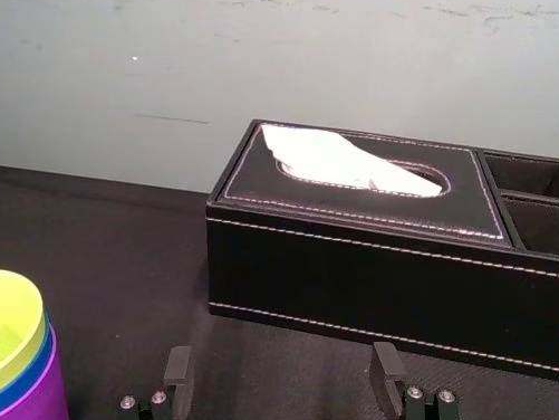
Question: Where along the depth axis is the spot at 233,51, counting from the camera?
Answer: 60.3 cm.

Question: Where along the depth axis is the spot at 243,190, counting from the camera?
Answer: 26.8 cm.

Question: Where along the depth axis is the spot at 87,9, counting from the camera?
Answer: 60.2 cm.

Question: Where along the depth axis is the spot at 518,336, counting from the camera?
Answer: 26.8 cm.

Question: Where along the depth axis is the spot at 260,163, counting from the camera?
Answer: 29.7 cm.

